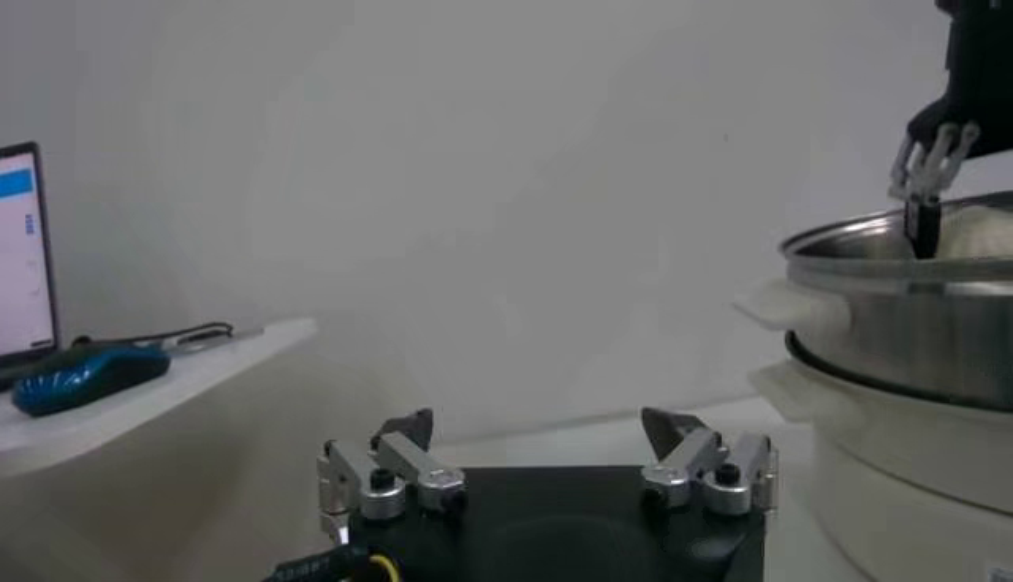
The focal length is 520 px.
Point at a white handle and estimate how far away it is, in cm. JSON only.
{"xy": [785, 306], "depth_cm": 32.3}
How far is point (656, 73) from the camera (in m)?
0.61
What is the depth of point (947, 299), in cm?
24.6
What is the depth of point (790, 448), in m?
0.53
